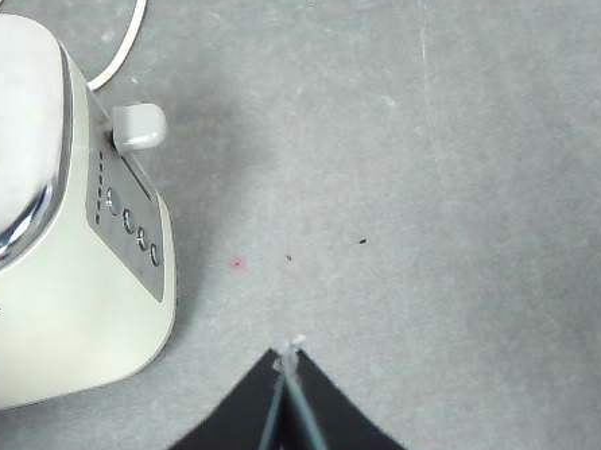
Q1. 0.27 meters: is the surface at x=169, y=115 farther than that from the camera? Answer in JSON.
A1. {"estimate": true}

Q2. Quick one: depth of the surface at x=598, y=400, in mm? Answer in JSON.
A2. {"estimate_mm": 353}

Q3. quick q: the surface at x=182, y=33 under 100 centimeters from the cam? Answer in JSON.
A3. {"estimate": true}

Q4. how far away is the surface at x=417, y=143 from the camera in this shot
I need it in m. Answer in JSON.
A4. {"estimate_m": 0.454}

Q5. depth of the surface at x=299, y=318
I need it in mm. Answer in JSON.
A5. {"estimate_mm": 400}

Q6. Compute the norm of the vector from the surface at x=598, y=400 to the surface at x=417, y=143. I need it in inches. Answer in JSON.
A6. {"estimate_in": 8.3}

